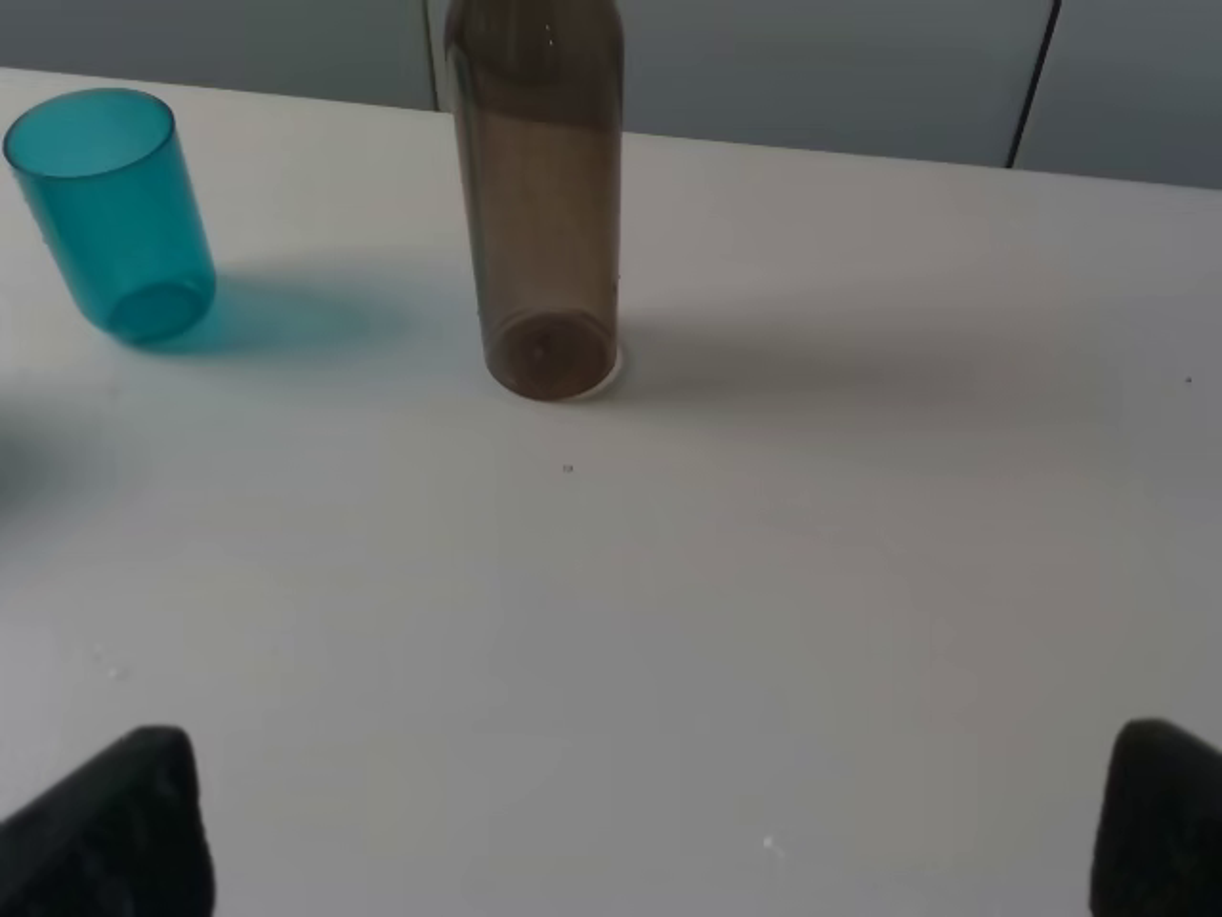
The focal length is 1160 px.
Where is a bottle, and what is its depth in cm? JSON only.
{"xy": [541, 211], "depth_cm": 43.6}
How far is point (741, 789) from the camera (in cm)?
38.7
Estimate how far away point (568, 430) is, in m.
0.494
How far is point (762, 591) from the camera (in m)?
0.442
